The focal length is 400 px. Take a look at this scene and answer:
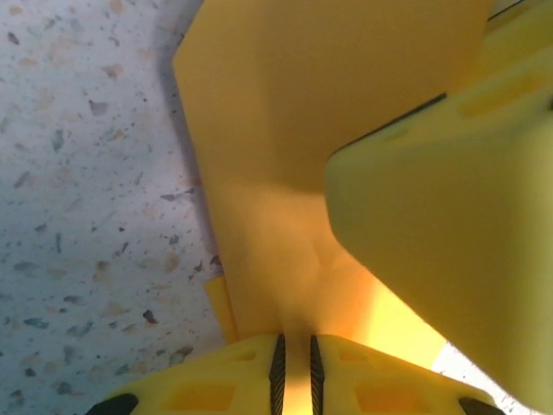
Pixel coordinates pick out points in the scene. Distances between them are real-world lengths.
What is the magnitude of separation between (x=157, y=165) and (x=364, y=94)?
0.043 metres

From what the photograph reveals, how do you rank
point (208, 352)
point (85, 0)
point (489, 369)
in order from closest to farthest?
point (489, 369), point (85, 0), point (208, 352)

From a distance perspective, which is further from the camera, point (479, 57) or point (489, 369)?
point (479, 57)

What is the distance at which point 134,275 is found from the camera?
0.082m

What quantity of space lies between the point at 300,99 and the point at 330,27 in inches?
0.57

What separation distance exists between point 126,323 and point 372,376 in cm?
5.0

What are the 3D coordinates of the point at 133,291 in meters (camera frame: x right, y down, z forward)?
(-0.029, 0.017, 0.082)

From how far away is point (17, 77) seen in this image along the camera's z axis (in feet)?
0.224

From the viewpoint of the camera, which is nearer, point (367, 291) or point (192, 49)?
point (192, 49)

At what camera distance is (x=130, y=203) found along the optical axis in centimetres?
7.9

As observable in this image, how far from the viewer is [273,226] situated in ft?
0.276

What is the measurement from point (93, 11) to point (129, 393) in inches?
2.60

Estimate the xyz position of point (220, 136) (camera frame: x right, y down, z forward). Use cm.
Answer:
(-1.1, -1.4, 7.9)

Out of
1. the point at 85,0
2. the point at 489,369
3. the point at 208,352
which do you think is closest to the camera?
the point at 489,369

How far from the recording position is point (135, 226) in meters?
0.080

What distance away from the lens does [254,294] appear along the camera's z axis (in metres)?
0.088

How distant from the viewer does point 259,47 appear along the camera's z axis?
0.238 feet

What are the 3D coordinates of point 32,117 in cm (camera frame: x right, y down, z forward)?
(-4.2, -1.6, 7.0)

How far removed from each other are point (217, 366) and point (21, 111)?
0.056 metres

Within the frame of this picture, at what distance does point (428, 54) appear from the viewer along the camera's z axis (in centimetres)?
7.9

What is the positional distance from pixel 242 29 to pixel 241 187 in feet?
0.098

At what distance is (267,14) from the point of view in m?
0.071

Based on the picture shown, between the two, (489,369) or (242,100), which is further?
(242,100)
